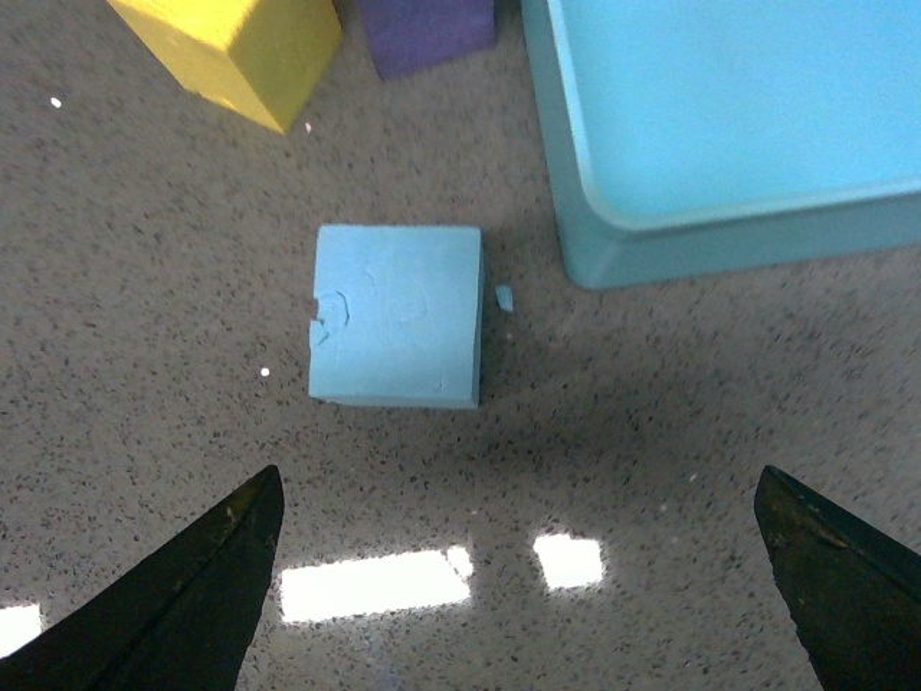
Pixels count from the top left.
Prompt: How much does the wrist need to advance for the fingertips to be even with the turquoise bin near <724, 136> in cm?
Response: ~20.0 cm

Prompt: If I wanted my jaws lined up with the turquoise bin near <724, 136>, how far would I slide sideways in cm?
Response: right: 11.2 cm

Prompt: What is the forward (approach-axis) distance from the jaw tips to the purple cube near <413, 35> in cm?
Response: ~21.1 cm

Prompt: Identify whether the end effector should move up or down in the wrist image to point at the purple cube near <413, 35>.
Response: up

